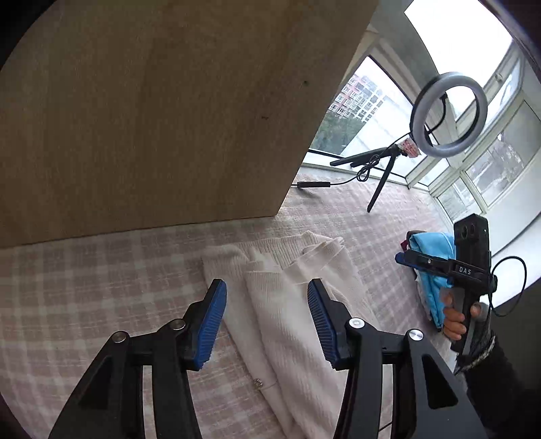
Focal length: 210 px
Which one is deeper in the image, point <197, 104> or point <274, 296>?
point <274, 296>

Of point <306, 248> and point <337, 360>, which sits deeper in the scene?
point <306, 248>

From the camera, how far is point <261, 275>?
approx. 23.6 cm

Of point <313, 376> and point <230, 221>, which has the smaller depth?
point <313, 376>

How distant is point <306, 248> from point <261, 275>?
approx. 11.4 cm

